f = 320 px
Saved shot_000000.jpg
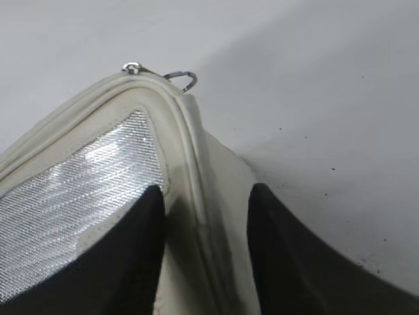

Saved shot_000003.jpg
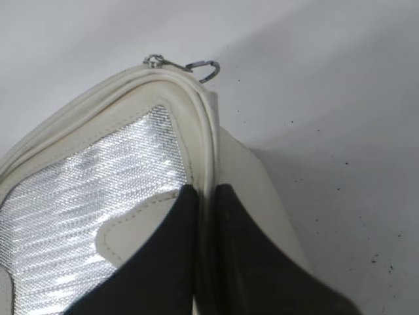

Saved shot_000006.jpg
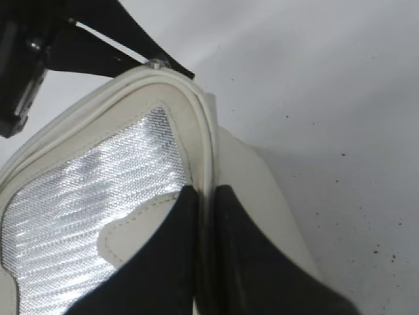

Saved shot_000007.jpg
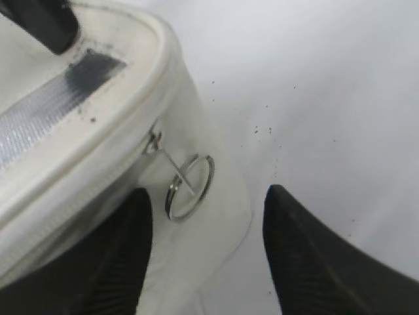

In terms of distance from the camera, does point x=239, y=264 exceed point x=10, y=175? Yes
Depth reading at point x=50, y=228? 8.8 cm
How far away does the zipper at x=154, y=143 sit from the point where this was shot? 10.2 cm
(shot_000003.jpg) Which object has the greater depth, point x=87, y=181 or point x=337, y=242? Point x=337, y=242
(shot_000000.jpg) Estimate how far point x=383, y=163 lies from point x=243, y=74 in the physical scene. 11.6 cm
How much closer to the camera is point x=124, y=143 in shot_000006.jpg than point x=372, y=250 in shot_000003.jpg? 3.1 cm
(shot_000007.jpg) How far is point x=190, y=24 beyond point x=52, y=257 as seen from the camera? 23.7 cm
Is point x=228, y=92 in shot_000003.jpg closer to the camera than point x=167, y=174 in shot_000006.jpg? No
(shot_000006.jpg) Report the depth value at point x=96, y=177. 15.3 cm
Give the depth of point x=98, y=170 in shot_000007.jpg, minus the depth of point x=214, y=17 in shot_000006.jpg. -18.3 cm
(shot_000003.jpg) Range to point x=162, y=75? 14.7 cm
